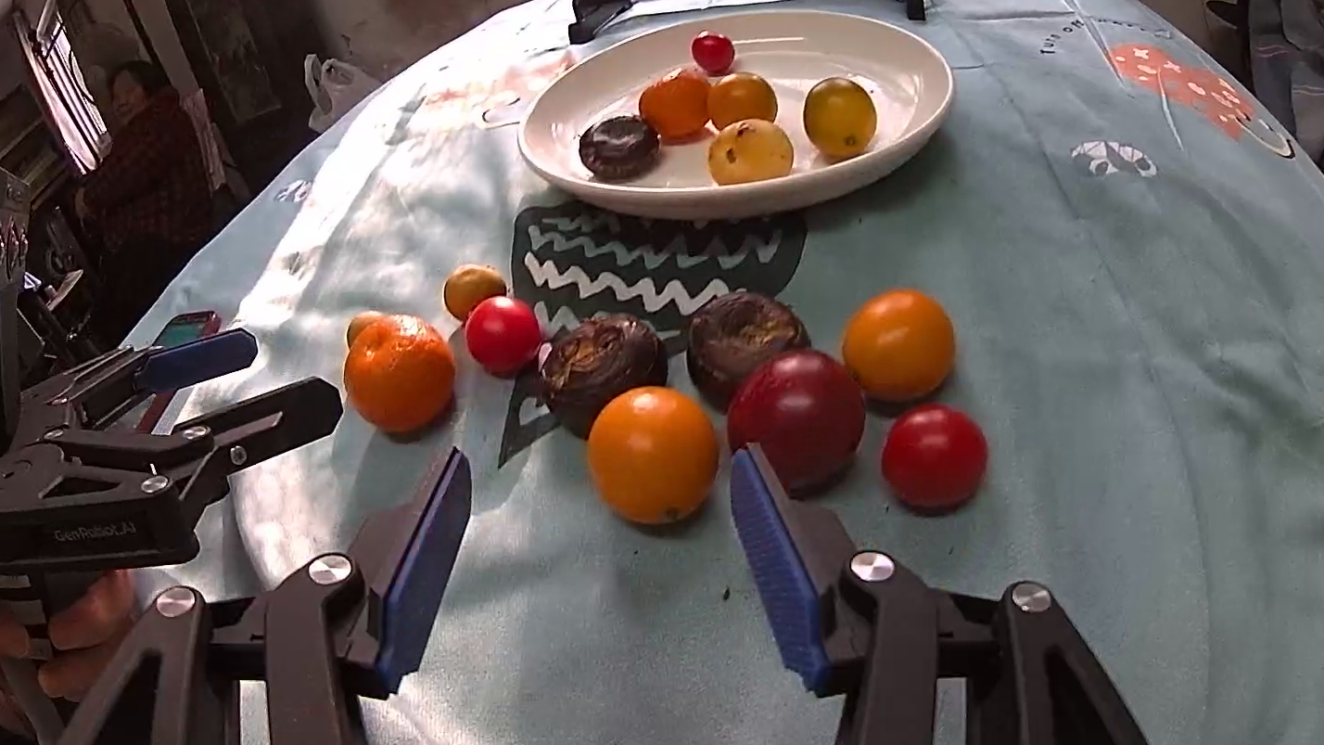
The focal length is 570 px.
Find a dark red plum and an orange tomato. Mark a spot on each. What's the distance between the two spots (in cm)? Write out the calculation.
Dark red plum: at (795, 417), depth ≈ 14.2 cm
Orange tomato: at (652, 453), depth ≈ 14.8 cm
Difference across the image ≈ 3.8 cm
Depth difference = 14.8 - 14.2 = 0.6 cm
Straight-line distance = sqrt(difference across the image^2 + depth difference^2) = sqrt(3.8^2 + 0.6^2) = 3.8 cm
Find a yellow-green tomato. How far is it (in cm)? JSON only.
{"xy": [840, 116], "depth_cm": 24.4}
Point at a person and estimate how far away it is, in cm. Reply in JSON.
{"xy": [140, 153], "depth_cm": 134.3}
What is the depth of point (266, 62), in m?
1.370
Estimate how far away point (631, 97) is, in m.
0.381
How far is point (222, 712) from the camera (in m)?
0.051
